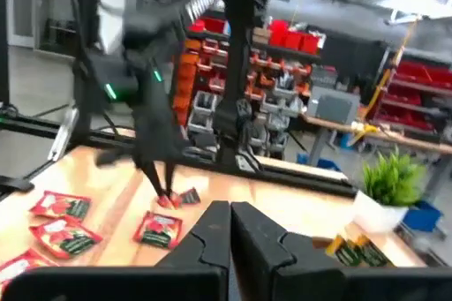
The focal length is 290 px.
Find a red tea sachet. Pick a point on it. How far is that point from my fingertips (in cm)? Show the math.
Where the fingertips would meet: pixel (228, 207), depth ≈ 10.9 cm
Red tea sachet: pixel (157, 233), depth ≈ 43.5 cm
Ahead = object depth - fingertip depth = 43.5 - 10.9 = 32.6 cm
Right of the fingertips ≈ -7.7 cm
Down from the fingertips ≈ 9.5 cm
Distance = sqrt(ahead^2 + right^2 + down^2) = sqrt(32.6^2 + (-7.7)^2 + 9.5^2) = 34.8 cm
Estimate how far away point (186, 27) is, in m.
0.425
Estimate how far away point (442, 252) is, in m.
2.116
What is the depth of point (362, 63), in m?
4.206
